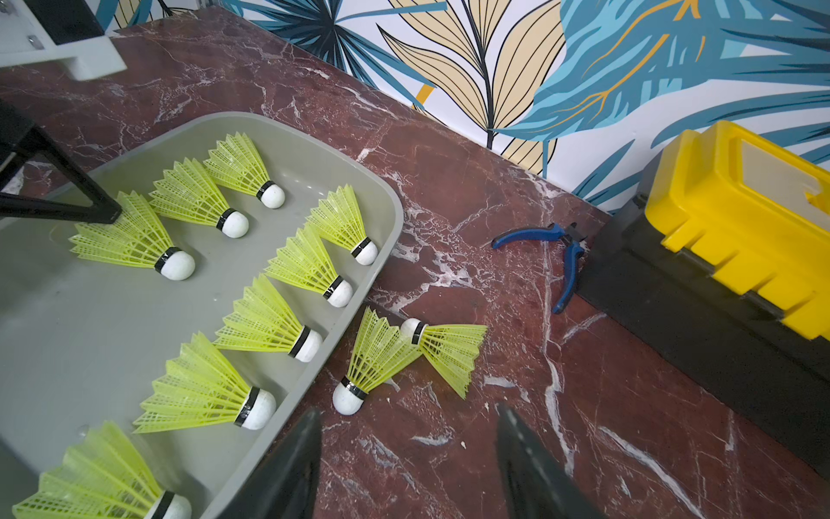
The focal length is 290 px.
<question>Dragging a cursor across the photo from the left edge to the right edge, which would it pass first, the neon yellow-green plastic shuttlecock at (102, 483) or the pliers at (551, 233)?</question>
<answer>The neon yellow-green plastic shuttlecock</answer>
<question>If someone denied that the neon yellow-green plastic shuttlecock at (102, 483) is farther from the camera than the pliers at (551, 233), would they be right or wrong?</question>
<answer>Right</answer>
<question>If things can only be pushed leftward in the camera's view, which of the neon yellow-green plastic shuttlecock at (102, 483) or the pliers at (551, 233) should be pushed to widen the gap between them?</question>
<answer>The neon yellow-green plastic shuttlecock</answer>
